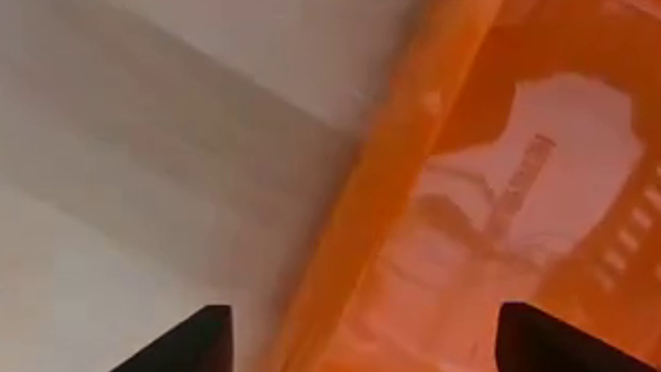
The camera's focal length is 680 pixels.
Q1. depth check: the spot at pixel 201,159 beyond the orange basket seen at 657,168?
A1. no

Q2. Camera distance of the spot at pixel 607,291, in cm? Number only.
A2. 19.3

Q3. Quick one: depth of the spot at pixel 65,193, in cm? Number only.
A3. 15.5

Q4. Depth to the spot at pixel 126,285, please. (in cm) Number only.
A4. 16.4

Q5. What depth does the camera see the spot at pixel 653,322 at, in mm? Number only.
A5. 198

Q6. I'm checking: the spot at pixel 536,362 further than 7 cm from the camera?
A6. yes

